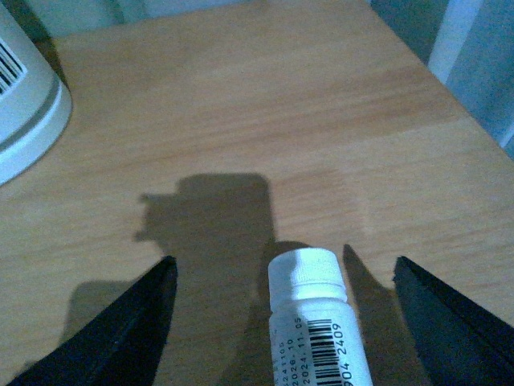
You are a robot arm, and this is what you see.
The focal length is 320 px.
### What is the Euclidean distance from the gripper fingertips to the bottle seen at column 316, row 343 (inches)? Roughly is fine.
1 inch

